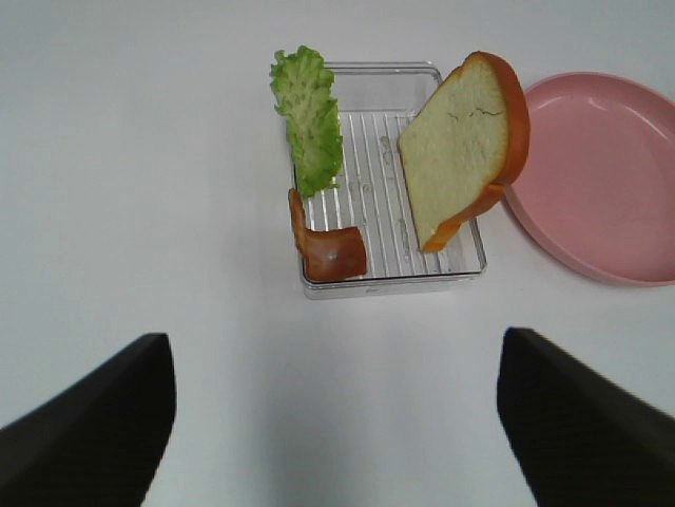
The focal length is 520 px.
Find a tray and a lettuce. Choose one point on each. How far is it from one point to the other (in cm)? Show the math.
Tray: pixel (381, 95), depth ≈ 46.1 cm
Lettuce: pixel (301, 78), depth ≈ 39.9 cm
Gap across the image ≈ 6.7 cm
Depth gap = 46.1 − 39.9 = 6.2 cm
Total distance = √(gap across the image² + depth gap²) = √(6.7² + 6.2²) = 9.1 cm
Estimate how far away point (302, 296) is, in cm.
39.4
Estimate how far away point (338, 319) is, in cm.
39.0
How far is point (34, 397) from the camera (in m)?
0.340
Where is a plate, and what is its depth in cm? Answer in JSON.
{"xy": [592, 195], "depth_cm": 46.3}
